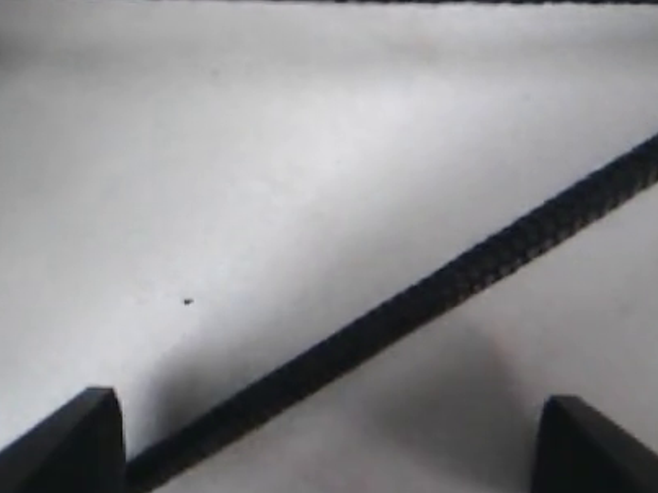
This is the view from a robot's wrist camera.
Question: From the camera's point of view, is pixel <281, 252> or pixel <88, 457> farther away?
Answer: pixel <281, 252>

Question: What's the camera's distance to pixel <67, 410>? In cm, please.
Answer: 10.6 cm

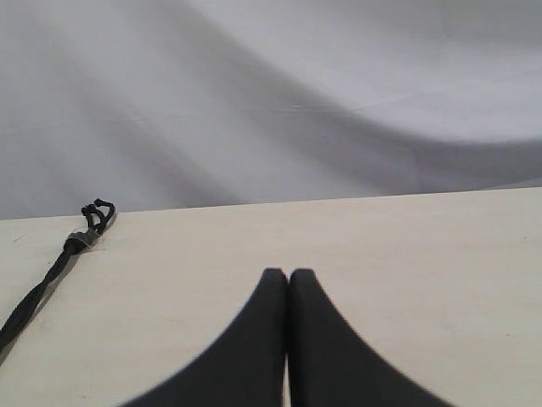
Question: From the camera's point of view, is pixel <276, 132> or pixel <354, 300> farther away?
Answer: pixel <276, 132>

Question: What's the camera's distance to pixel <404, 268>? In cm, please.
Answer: 49.8 cm

